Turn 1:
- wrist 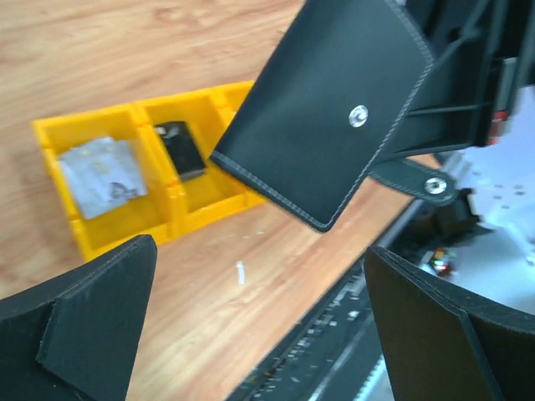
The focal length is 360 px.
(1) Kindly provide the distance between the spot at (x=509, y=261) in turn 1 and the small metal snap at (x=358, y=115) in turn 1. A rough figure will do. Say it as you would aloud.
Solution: eight hundred forty-five millimetres
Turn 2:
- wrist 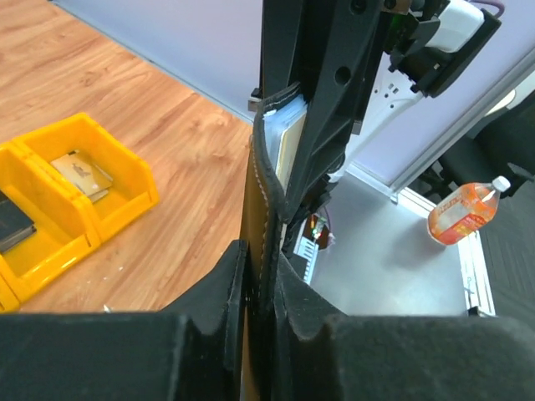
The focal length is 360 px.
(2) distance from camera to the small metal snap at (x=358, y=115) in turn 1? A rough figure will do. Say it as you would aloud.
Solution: one hundred fifty-eight millimetres
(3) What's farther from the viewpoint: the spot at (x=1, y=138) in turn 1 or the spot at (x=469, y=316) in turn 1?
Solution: the spot at (x=1, y=138) in turn 1
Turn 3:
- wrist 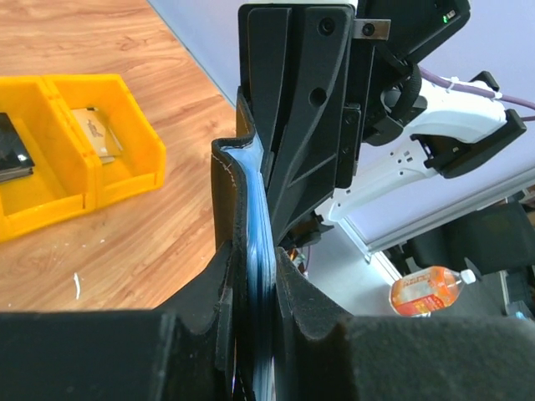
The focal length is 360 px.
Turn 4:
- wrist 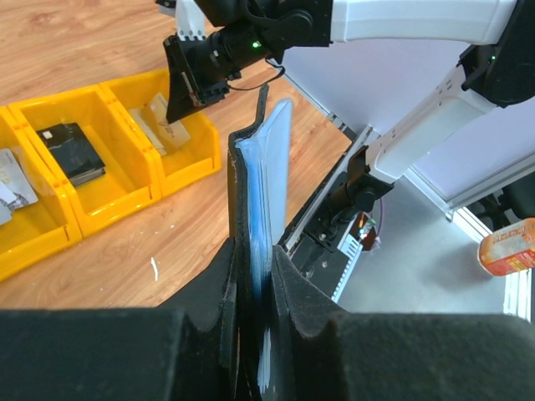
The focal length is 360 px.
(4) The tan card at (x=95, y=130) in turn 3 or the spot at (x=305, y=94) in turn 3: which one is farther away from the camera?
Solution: the tan card at (x=95, y=130) in turn 3
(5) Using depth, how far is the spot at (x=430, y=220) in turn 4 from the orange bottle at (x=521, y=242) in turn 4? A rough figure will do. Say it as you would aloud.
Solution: one hundred eighty-nine millimetres
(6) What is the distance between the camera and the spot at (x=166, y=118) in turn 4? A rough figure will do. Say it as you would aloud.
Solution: five hundred seventy-five millimetres
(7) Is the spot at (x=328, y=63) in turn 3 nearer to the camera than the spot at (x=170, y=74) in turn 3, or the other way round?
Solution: the spot at (x=328, y=63) in turn 3
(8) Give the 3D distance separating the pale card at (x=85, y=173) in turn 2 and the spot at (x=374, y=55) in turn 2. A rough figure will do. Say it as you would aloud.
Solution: five hundred nine millimetres
